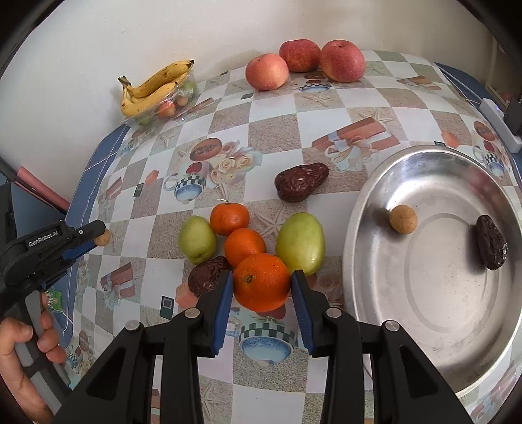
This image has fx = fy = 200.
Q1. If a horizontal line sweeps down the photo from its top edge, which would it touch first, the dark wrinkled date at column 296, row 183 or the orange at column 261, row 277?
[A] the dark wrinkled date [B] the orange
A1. [A]

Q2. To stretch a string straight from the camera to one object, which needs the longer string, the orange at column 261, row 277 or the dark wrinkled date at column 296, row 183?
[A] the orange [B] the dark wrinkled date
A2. [B]

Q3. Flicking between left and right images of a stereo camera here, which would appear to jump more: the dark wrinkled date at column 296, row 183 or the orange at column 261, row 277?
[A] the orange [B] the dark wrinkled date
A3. [A]

